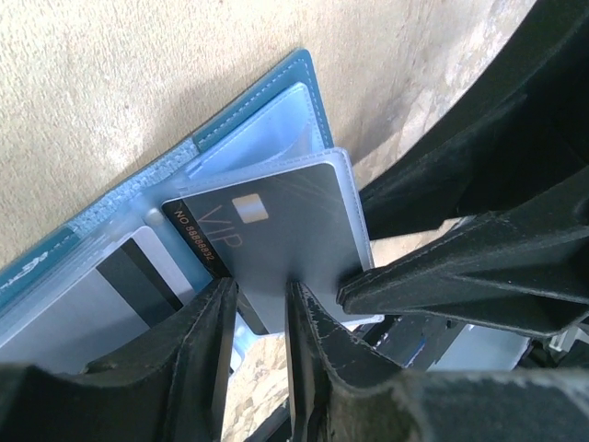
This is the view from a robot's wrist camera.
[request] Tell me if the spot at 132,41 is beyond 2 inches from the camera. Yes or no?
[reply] Yes
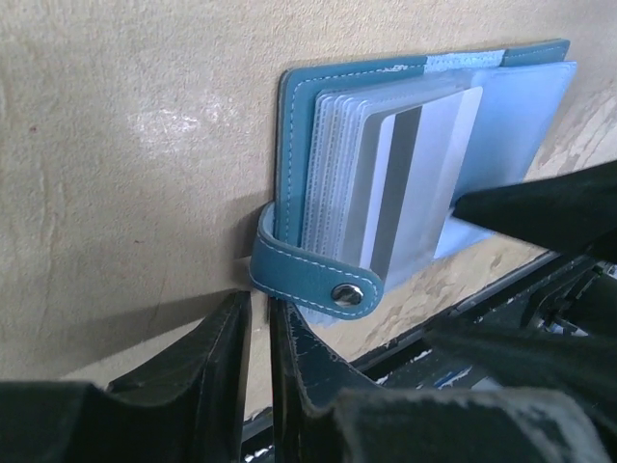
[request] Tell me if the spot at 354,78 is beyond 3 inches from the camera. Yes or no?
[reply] Yes
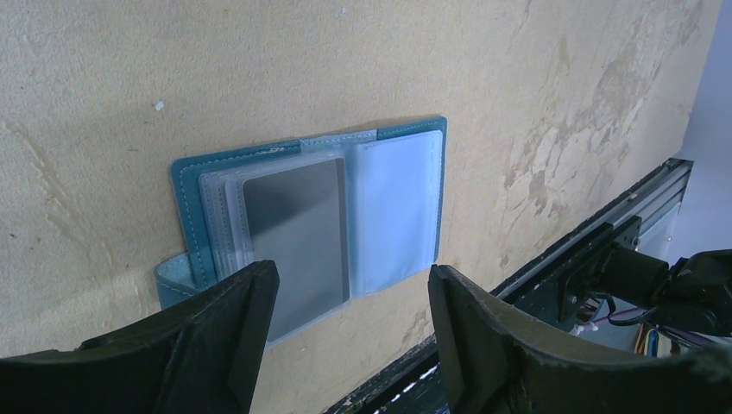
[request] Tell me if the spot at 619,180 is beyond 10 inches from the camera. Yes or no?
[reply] Yes
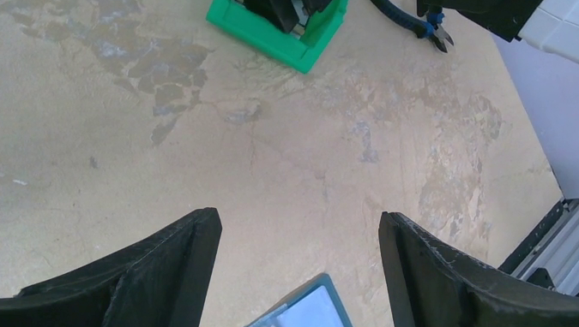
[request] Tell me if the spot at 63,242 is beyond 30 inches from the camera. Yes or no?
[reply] No
